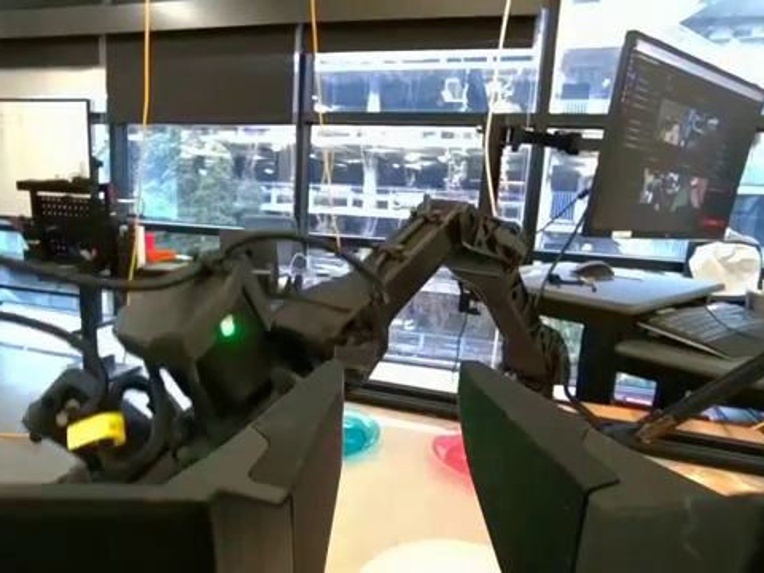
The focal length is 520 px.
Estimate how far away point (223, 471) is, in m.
0.061
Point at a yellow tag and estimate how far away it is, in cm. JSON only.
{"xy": [101, 427], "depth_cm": 27.1}
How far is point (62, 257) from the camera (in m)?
2.348
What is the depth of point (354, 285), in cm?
38.5
